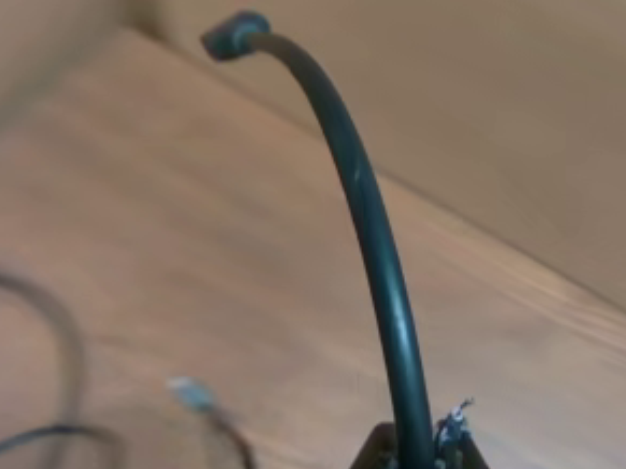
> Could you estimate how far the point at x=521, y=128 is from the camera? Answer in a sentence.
Seen from the camera, the point at x=521, y=128 lies at a depth of 525 millimeters.
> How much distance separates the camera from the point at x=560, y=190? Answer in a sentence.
The point at x=560, y=190 is at a depth of 548 millimeters.
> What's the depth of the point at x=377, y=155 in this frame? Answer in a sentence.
The point at x=377, y=155 appears at a camera distance of 659 millimeters.
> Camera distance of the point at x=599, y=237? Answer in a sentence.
The estimated depth of the point at x=599, y=237 from the camera is 562 millimeters.
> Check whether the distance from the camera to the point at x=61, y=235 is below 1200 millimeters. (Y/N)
Y
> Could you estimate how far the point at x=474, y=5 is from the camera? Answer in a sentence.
From the lens, the point at x=474, y=5 is about 470 millimeters away.
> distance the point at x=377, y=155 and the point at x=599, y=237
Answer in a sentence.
The straight-line distance between the point at x=377, y=155 and the point at x=599, y=237 is 218 millimeters.
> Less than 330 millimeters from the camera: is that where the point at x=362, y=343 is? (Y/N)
N
